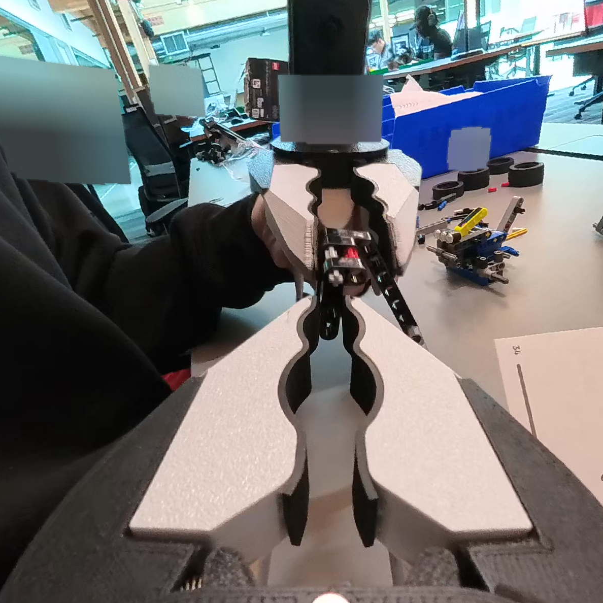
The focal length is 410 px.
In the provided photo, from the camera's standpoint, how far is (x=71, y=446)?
21.3 cm

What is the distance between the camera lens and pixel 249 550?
0.220 ft

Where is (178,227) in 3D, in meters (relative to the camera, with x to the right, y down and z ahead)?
(-0.098, -0.057, 0.351)

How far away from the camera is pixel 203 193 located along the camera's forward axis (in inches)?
41.58

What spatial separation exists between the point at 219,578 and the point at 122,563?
0.048ft

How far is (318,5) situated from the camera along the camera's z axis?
229 mm

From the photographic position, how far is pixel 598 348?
0.14m

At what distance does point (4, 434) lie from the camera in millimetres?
185

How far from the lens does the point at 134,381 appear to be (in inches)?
10.85

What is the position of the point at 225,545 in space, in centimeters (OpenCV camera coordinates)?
(-1.2, 3.8, 6.1)

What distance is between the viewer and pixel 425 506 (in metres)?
0.06

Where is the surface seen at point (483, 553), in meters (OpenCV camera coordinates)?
(0.027, 0.038, 0.055)

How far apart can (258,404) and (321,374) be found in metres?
0.20

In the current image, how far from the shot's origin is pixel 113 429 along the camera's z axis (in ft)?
0.81
